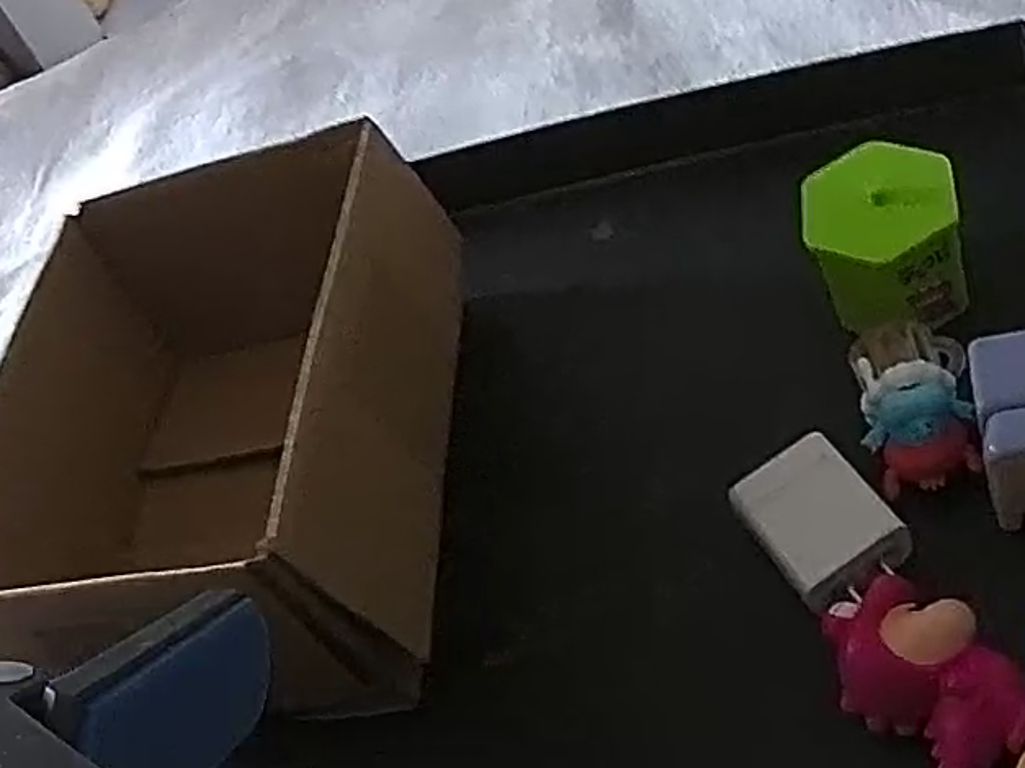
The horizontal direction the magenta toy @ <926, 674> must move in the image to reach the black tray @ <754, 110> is left.
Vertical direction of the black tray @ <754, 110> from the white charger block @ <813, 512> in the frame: up
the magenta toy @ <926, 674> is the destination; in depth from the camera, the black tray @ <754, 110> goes closer
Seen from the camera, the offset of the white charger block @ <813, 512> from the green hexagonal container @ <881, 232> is 2.4 centimetres to the left, 8.0 centimetres down and 2.8 centimetres back.
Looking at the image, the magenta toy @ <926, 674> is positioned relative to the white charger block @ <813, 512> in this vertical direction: down.
